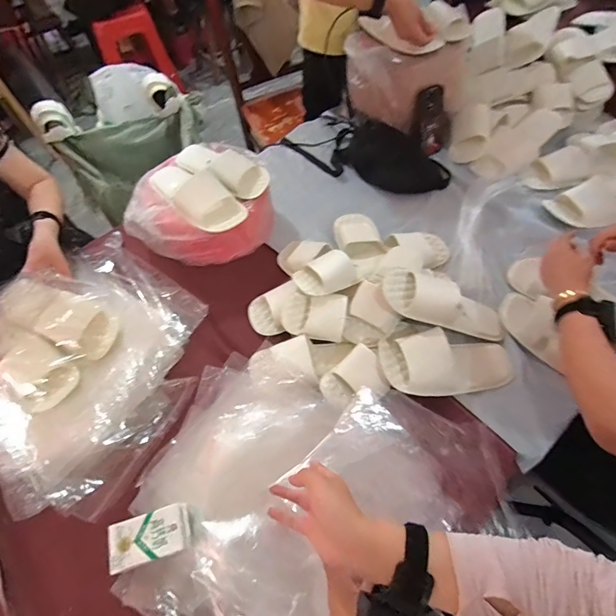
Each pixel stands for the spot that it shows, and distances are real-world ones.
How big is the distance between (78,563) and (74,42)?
8.551 ft

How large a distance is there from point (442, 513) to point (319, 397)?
0.25 metres

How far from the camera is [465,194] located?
36.27 inches

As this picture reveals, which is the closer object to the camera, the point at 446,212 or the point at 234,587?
the point at 234,587

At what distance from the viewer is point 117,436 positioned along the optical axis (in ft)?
2.06

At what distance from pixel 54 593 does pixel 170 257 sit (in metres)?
0.59

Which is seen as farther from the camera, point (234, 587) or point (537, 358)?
point (537, 358)

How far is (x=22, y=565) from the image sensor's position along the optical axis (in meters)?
0.56

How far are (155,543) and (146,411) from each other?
210 millimetres

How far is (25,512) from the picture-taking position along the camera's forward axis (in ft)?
1.90

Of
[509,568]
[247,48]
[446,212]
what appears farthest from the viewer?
[247,48]

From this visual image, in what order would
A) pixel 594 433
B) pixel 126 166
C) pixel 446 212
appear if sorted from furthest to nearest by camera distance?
pixel 126 166 → pixel 446 212 → pixel 594 433

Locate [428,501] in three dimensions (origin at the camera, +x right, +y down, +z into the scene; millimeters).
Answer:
(176, 282, 544)

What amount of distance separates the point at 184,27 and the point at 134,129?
1.28m

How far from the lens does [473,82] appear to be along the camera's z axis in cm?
105.3

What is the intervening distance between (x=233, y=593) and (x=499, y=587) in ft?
1.22

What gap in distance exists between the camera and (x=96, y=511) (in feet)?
1.90

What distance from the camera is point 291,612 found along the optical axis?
520 millimetres

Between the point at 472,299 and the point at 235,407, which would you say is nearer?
the point at 235,407

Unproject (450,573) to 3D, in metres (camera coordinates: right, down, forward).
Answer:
(0.129, 0.242, 0.339)

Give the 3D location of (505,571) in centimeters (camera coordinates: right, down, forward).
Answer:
(17.4, 23.2, 32.9)

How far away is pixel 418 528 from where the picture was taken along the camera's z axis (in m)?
0.37

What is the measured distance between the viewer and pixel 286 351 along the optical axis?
2.261 feet
